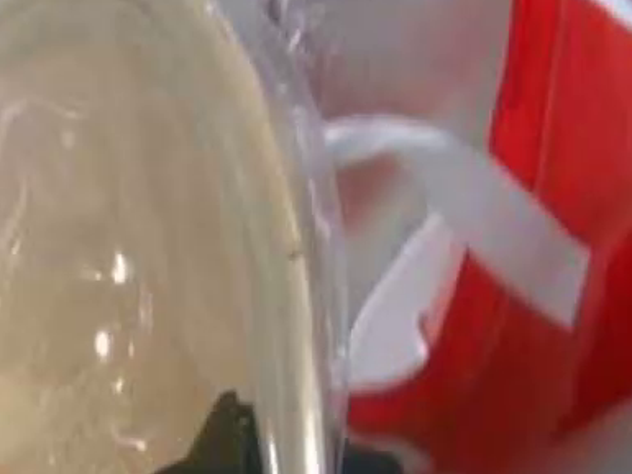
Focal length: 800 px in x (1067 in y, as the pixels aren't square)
What is the distance between the camera and the point at [164, 171]? Answer: 16.9 centimeters.
Say which is more distant from the camera: the point at [163, 181] or the point at [32, 273]. Answer: The point at [32, 273].
From where this photo was taken, how far away is the point at [567, 218]? Answer: 33.0 centimeters.
What distance separates the point at [112, 84] from the camera? Answer: 17.6 centimeters.
What's the z-distance of the point at [160, 440] from the camera? Answer: 17.6 centimeters.
From the viewpoint of this shot, is the point at [621, 218] under 80 centimeters away? Answer: Yes.
